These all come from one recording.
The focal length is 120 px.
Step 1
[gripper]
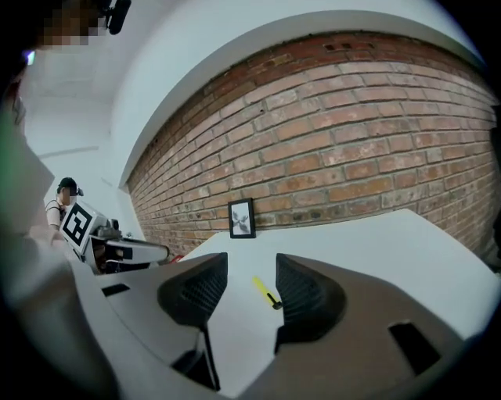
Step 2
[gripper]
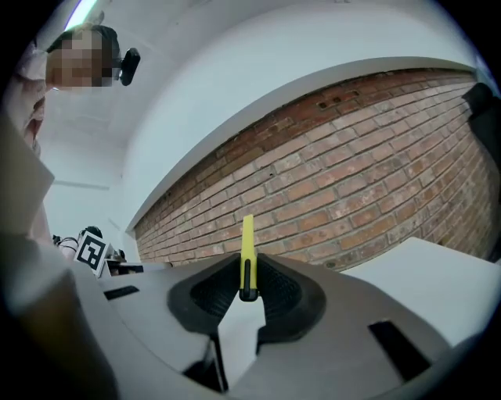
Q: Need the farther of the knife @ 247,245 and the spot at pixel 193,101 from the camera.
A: the spot at pixel 193,101
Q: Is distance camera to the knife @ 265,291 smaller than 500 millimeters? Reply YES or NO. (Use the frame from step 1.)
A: YES
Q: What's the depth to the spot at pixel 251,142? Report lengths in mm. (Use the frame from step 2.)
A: around 516 millimeters
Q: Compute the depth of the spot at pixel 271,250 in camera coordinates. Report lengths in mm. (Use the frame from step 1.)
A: around 318 millimeters
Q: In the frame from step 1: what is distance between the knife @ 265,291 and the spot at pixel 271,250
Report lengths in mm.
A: around 132 millimeters
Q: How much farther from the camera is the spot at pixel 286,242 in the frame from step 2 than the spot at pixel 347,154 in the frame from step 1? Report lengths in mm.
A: 131 millimeters
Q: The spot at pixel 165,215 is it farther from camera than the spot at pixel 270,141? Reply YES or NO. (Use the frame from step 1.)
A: YES
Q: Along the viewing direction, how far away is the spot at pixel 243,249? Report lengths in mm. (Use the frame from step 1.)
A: around 366 millimeters
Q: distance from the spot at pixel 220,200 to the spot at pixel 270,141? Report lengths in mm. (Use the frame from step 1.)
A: around 328 millimeters
